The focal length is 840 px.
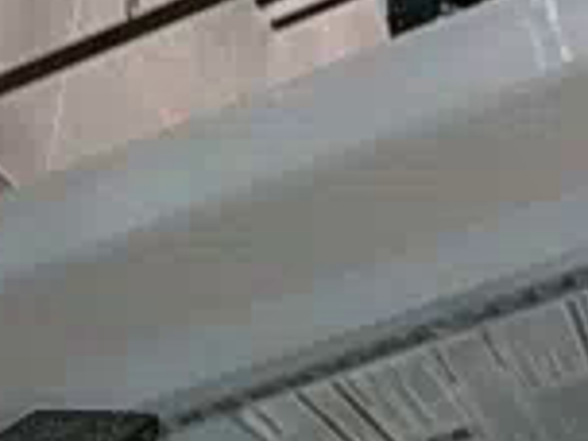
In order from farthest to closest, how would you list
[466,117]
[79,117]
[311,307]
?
1. [79,117]
2. [311,307]
3. [466,117]

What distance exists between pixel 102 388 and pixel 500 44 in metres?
0.174

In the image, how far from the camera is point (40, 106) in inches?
58.72

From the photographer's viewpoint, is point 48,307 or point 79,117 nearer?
point 48,307

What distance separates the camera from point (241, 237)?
0.254 m

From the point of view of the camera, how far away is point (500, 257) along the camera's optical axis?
0.878 feet

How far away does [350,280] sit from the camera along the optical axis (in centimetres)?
27.2

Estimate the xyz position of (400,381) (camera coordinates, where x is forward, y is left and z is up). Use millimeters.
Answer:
(321, -41, -61)

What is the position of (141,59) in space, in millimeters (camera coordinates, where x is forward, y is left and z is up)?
(1889, 318, 348)

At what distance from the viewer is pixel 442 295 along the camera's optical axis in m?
0.281

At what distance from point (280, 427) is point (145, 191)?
0.408 feet

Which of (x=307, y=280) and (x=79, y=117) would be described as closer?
(x=307, y=280)

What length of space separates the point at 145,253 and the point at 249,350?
5.8cm

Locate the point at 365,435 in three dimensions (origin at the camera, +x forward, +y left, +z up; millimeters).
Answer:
(353, -31, -88)

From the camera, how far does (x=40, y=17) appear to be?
62.63 inches

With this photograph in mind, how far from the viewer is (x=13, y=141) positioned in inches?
54.61

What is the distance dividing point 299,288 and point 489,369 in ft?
0.312

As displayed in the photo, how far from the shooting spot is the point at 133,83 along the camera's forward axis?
181.4 cm

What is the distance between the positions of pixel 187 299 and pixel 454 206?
0.286 ft

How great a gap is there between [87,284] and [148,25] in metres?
1.051

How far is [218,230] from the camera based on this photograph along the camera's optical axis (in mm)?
252

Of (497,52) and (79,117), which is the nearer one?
(497,52)

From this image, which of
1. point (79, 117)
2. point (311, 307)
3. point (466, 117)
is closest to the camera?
point (466, 117)
